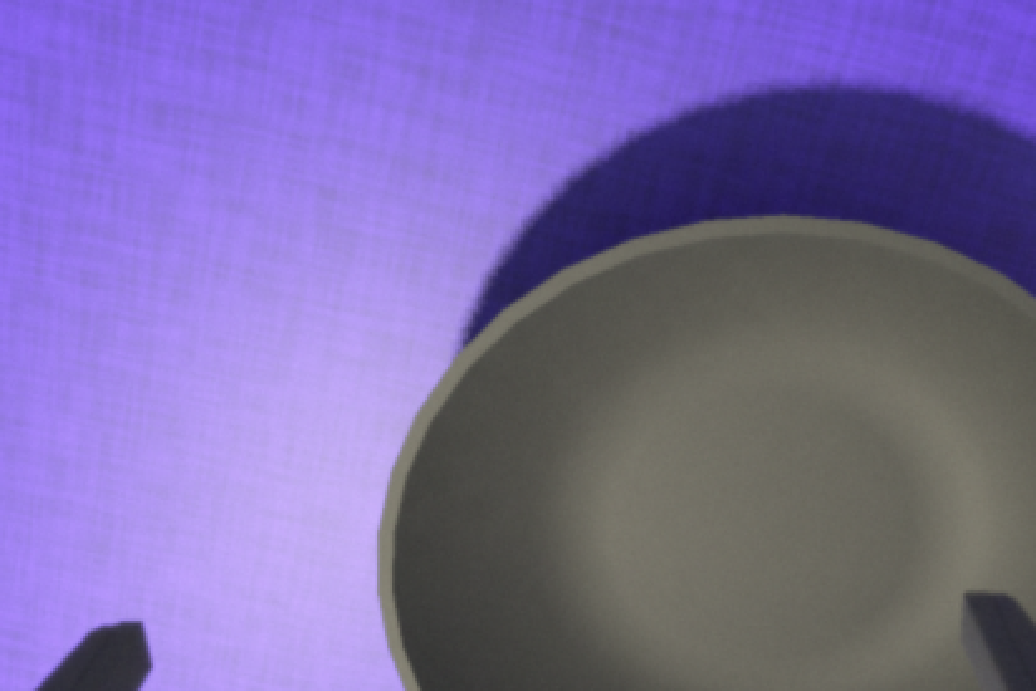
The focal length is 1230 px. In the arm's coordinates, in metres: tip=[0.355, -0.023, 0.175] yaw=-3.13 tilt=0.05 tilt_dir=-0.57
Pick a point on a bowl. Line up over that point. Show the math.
Bowl: at (763, 554)
Going straight down, the gripper lands at: (615, 284)
Gap right in the picture ≈ 0.027 m
Gap up in the picture ≈ -0.066 m
Picture right, in the arm's axes = (cos(yaw), sin(yaw)) = (cos(-3.13), sin(-3.13)) = (-1.000, -0.012)
Picture up, in the arm's axes = (-sin(yaw), cos(yaw)) = (0.012, -1.000)
Move = gap right · picture right + gap up · picture up = 0.027 · (-1.000, -0.012) + (-0.066) · (0.012, -1.000) = (-0.028, 0.066) m
Goal = tip + move = (0.355, -0.023) + (-0.028, 0.066) = (0.327, 0.043) m
Length of the move = √((-0.028)² + 0.066²) = 0.072 m
Lined up before moving (within 0.02 m)? 0.072 ≥ 0.02, so no
